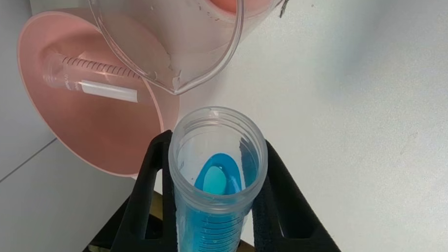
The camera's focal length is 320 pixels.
Compared with the pink bowl at pixel (106, 127), is the emptied tube down or up in the picture? up
Please say which way the emptied tube must be moved horizontally for it to be centred in this photo. right
Given a maximum jaw aperture of 4cm, is the emptied tube too wide to be grasped between the jaws? No
In which direction, left or right, would the pink bowl at pixel (106, 127) need to slide to be horizontally centred in this wrist-camera image? right
